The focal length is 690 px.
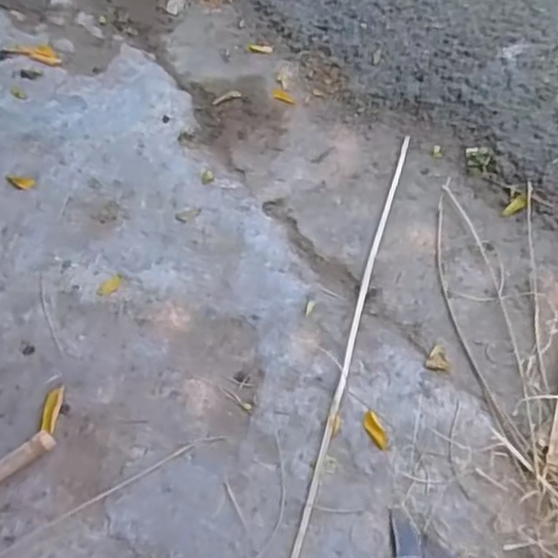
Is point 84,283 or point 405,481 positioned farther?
point 84,283

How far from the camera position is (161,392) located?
3.476ft

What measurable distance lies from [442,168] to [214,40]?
2.031ft

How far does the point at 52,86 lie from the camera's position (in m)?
1.464

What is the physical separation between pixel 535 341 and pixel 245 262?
50.5 cm

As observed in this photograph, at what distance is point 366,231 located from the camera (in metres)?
1.266

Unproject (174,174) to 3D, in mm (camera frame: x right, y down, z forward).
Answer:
(-203, -203, 1338)

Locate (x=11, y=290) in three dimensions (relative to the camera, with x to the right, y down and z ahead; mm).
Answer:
(-449, 20, 1150)

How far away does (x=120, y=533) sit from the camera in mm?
922

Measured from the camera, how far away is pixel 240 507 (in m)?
0.944

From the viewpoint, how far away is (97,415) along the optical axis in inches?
40.48

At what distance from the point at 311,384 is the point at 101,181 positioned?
0.579m

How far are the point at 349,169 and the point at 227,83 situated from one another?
37.0 cm

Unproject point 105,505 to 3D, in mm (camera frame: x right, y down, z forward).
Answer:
(-240, 313, 942)

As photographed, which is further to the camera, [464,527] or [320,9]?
[320,9]

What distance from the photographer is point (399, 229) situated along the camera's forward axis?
1.270 metres

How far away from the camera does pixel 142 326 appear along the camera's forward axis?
1128mm

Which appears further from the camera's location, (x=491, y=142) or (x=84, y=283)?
(x=491, y=142)

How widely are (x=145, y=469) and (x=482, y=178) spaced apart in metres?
0.814

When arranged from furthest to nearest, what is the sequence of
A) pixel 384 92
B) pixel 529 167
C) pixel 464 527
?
pixel 384 92, pixel 529 167, pixel 464 527

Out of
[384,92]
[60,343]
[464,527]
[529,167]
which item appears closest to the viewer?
[464,527]

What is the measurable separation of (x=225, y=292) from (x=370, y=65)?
0.635 metres

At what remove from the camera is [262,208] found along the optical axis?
4.268 feet
